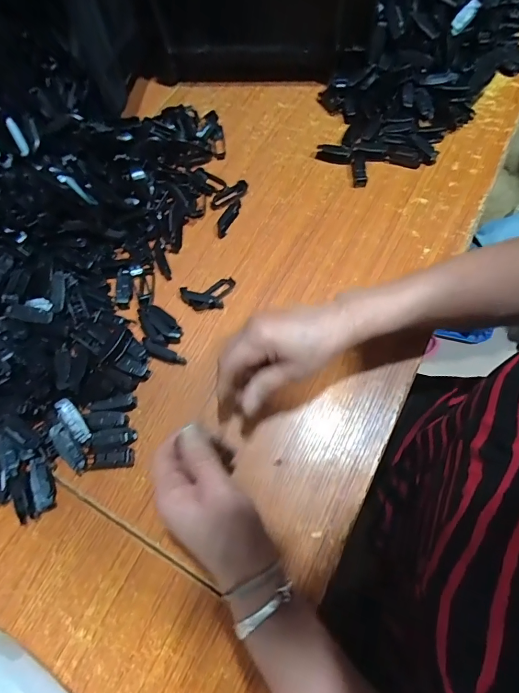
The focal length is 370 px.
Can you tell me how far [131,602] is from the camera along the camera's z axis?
33.5 cm

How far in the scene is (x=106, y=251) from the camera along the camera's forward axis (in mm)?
472

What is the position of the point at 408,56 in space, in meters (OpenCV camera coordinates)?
(0.195, -0.381, 0.488)

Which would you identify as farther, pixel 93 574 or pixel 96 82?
pixel 96 82

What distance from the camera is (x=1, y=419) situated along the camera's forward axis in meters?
0.371

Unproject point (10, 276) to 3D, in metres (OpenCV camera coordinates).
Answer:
(-0.283, -0.079, 0.422)

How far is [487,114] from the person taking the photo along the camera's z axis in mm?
512

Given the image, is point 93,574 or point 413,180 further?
point 413,180

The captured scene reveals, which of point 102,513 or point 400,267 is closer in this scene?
point 102,513

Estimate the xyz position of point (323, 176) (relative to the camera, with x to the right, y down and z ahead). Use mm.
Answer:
(87, -231, 505)

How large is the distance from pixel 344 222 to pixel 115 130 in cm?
30.3

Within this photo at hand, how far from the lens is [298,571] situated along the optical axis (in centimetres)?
32.6

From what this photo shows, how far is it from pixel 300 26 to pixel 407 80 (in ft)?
0.536

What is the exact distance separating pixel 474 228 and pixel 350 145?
0.655 feet

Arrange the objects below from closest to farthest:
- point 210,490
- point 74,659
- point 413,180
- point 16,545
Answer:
point 210,490
point 74,659
point 16,545
point 413,180

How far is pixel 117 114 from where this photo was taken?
0.491 meters

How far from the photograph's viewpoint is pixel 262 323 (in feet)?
1.045

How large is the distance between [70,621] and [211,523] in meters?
0.190

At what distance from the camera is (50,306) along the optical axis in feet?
1.380

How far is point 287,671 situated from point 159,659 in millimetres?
138

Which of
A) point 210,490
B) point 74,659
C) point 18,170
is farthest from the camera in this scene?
point 18,170

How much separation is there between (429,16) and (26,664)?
82.3cm

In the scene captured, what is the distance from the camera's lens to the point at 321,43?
20.50 inches
